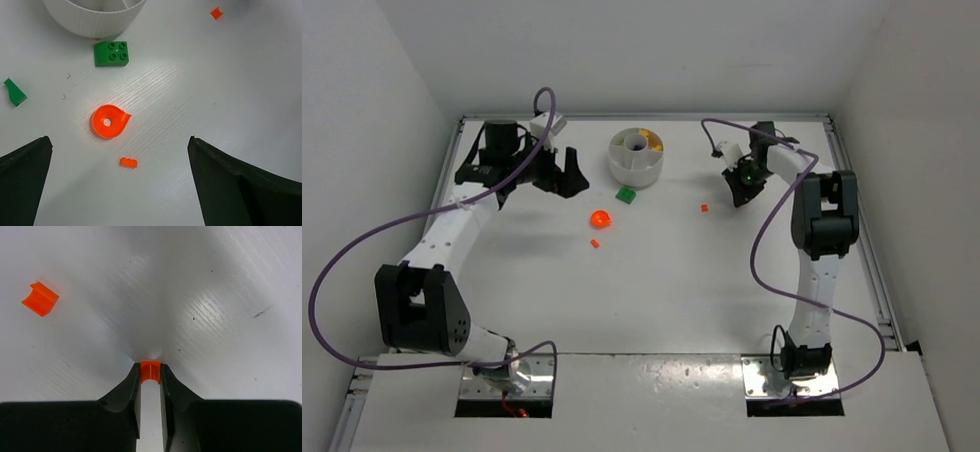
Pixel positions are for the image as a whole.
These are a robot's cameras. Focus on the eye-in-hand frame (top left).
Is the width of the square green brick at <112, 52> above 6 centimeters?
nope

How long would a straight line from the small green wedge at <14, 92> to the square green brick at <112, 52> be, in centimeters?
14.2 centimeters

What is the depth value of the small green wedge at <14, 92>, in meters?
0.311 meters

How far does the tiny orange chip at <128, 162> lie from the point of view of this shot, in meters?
0.348 meters

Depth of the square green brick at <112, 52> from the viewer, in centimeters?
34.5 centimeters

